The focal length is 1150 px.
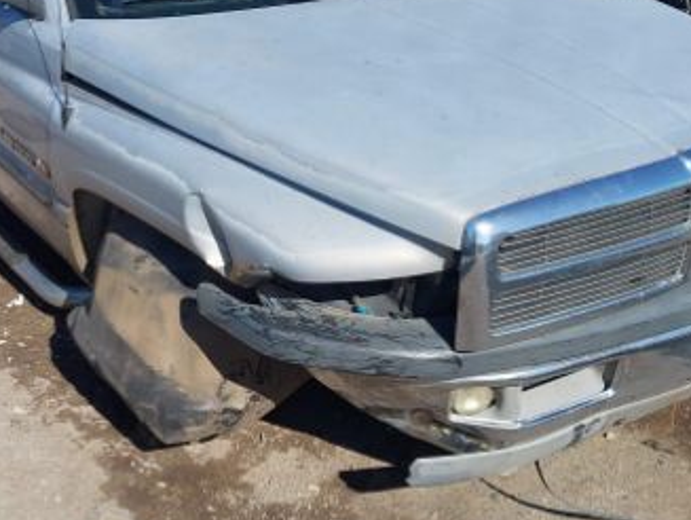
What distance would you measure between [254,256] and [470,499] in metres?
1.21

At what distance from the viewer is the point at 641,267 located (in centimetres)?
294

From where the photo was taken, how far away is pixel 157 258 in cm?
334

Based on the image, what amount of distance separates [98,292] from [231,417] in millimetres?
596

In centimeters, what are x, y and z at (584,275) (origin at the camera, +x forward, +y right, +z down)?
(283, 57, 4)

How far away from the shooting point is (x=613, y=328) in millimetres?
2892

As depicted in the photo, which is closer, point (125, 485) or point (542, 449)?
point (542, 449)

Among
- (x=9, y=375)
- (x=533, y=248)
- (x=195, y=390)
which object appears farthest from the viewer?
(x=9, y=375)

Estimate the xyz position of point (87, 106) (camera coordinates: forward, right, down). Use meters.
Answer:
(3.40, -0.78, -0.46)

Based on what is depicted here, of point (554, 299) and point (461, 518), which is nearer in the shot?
point (554, 299)

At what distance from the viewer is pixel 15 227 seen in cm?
514

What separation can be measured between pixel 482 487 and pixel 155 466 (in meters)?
1.01

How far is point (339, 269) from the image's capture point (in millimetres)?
2681

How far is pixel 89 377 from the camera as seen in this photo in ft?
13.6

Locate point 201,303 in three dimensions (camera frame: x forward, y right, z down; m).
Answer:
(2.91, -0.37, 0.11)

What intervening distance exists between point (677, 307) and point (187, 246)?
126 cm

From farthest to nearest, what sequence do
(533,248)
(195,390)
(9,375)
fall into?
(9,375)
(195,390)
(533,248)

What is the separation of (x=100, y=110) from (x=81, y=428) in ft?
3.67

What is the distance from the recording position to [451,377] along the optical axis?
275 cm

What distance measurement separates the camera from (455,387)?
278cm

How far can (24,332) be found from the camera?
4.46 metres

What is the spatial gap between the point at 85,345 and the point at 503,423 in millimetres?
1342

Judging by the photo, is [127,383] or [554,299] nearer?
[554,299]
